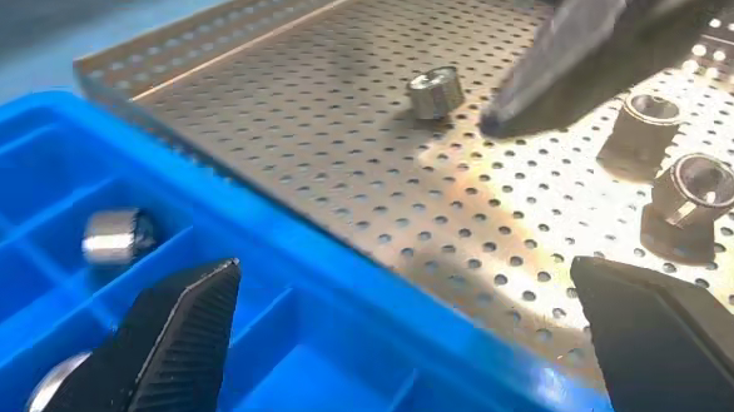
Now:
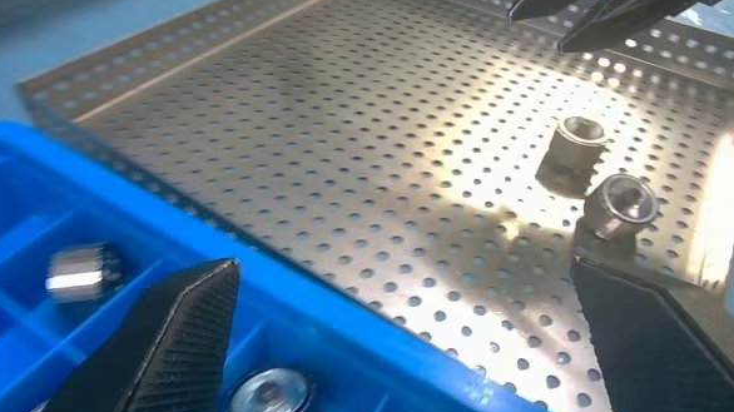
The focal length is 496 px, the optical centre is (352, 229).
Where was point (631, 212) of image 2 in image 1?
[708, 195]
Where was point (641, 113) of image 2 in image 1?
[725, 95]
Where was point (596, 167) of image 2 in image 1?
[668, 150]
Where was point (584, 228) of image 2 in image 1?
[652, 214]
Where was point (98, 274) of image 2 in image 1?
[130, 238]
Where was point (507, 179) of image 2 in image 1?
[565, 162]
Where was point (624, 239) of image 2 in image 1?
[699, 227]
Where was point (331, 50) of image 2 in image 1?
[383, 35]
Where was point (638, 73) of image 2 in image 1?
[720, 53]
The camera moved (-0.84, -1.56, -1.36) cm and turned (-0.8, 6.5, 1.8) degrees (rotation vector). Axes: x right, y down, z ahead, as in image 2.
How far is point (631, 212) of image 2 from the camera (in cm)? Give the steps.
Match in image 1: (708, 195)
Lens distortion: small
Corrected for the turn = (708, 195) rotated by (0.8, -6.5, -1.8) degrees = (628, 181)
Shift in y = 181 - 212 = -31 px
Pixels from centre = 181 - 229 = -48 px
Depth = (focal length × move down - pixels from centre × move ahead) / shift = (496 × (-1.56) - (-48) × (-1.36)) / (-31) = (-773.76 - 65.28) / (-31) = -839.04 / (-31) = 27.1 cm
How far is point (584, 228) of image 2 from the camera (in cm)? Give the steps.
Match in image 1: (652, 214)
Lens distortion: small
Corrected for the turn = (652, 214) rotated by (0.8, -6.5, -1.8) degrees = (579, 200)
Shift in y = 200 - 228 = -28 px
Pixels from centre = 200 - 229 = -29 px
Depth = (focal length × move down - pixels from centre × move ahead) / shift = (496 × (-1.56) - (-29) × (-1.36)) / (-28) = (-773.76 - 39.44) / (-28) = -813.2 / (-28) = 29.0 cm
